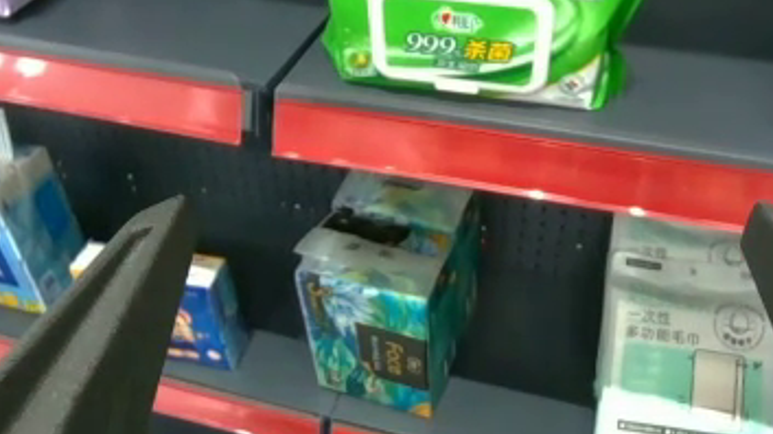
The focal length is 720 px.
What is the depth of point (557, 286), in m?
0.86
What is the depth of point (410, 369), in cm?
70.3
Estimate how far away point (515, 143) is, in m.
0.46
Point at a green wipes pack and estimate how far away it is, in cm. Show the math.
Position in the image: (480, 5)
Edges: (330, 0), (629, 19)
Apparent size = √((629 − 330)² + (19 − 0)²) = 300 px
Physical size ≈ 18.6 cm
Depth = focal length × physical size / apparent size = 720 × 18.6 / 300 = 44.6 cm
